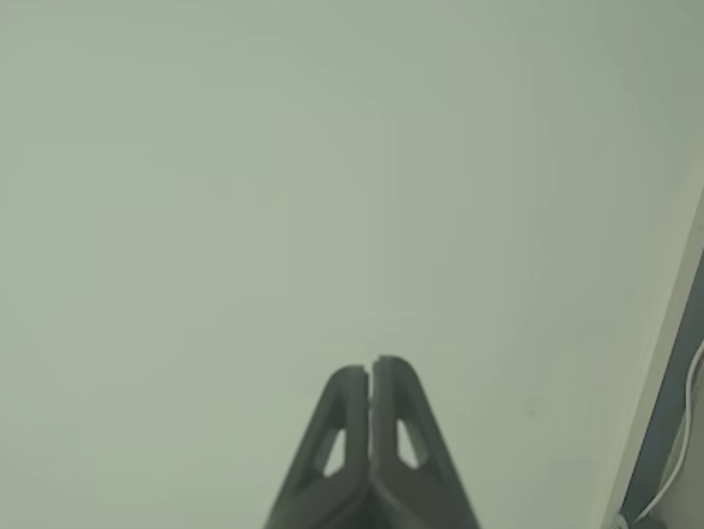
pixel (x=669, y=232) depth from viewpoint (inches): 31.3
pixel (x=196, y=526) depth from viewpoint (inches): 36.3
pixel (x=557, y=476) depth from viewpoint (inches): 37.6
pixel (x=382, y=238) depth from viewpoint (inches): 29.9
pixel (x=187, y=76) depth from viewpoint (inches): 26.1
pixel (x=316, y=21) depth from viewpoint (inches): 25.8
